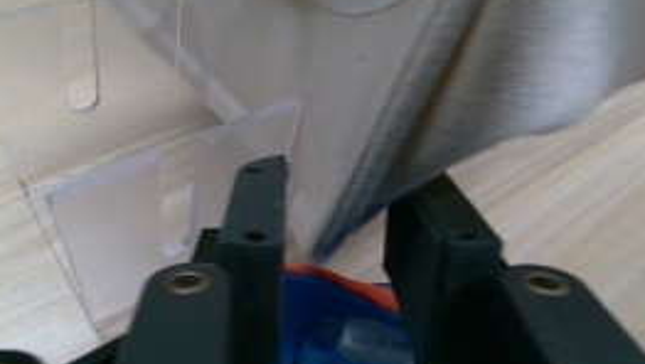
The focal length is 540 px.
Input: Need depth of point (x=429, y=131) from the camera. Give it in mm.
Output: 92 millimetres.
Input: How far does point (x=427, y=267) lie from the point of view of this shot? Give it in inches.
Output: 3.4 inches.
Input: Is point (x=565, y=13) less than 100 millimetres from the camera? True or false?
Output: True.
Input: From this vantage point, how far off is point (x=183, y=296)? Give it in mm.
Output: 70 millimetres.
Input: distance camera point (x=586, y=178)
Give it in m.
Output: 0.242 metres.
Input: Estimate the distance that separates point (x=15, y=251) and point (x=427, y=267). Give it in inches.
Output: 5.7 inches.
